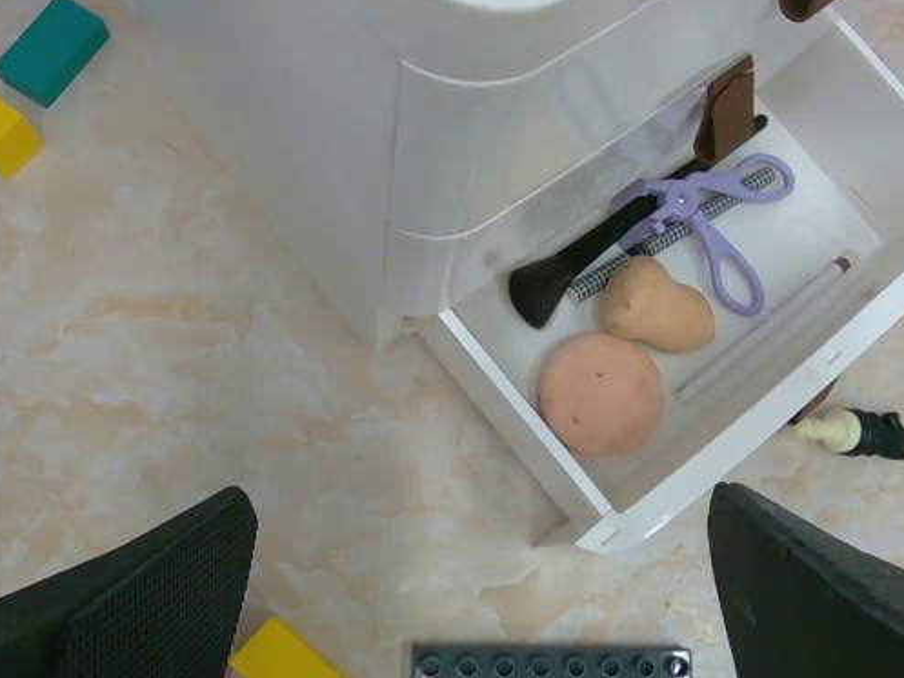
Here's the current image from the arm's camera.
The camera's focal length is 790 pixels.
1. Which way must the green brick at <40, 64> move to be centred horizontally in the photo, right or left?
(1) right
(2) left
1
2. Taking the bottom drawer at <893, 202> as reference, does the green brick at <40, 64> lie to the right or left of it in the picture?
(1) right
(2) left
2
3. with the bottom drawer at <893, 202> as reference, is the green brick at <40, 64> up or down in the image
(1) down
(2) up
2
